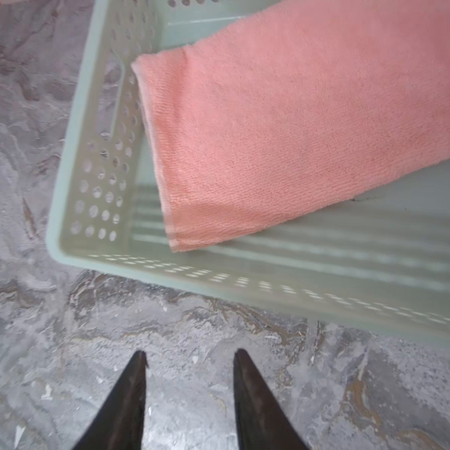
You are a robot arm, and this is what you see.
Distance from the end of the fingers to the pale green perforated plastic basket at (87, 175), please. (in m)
Approx. 0.149 m
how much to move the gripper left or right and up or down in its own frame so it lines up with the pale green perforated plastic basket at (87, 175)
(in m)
0.075 m left, 0.030 m up
